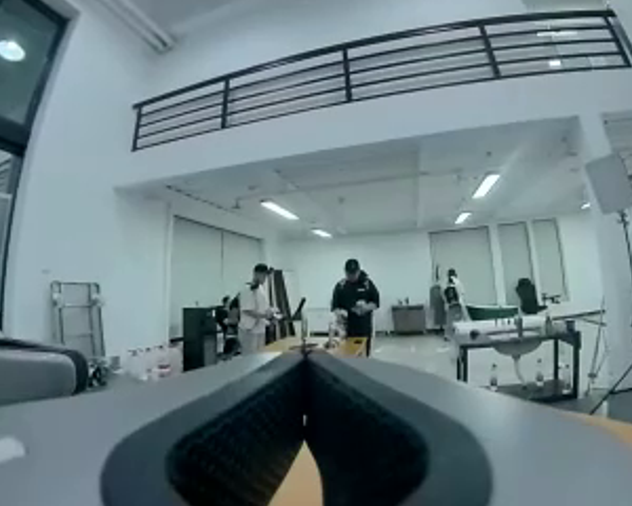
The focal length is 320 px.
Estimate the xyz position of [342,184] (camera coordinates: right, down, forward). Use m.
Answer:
(0.314, -0.808, 3.696)

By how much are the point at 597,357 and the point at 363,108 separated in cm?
311.0

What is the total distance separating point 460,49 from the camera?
234.8 centimetres

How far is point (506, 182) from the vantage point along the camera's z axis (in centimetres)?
366.0

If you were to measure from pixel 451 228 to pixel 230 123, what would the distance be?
4.249 metres

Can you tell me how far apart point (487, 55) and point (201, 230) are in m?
4.522

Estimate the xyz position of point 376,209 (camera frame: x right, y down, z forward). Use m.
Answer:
(0.921, -0.650, 4.778)

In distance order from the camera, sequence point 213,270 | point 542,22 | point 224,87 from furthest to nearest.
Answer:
point 213,270 → point 224,87 → point 542,22

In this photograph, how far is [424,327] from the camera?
545.0 centimetres

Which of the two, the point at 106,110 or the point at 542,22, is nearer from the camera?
the point at 542,22

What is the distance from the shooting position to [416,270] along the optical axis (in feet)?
18.375

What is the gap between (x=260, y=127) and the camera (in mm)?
2746

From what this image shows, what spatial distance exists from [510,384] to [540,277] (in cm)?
364.8

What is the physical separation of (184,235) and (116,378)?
2.256 metres

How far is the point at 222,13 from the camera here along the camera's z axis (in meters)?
3.203

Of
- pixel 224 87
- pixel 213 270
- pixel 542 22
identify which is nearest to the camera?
pixel 542 22

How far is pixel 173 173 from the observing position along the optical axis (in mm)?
3035

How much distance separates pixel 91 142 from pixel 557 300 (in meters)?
7.101

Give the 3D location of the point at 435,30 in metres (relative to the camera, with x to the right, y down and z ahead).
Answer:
(1.112, -2.008, 2.380)

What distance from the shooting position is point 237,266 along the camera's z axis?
5.795 metres

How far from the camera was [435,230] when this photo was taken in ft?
18.346

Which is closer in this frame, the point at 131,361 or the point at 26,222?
the point at 26,222

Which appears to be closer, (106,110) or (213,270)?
(106,110)
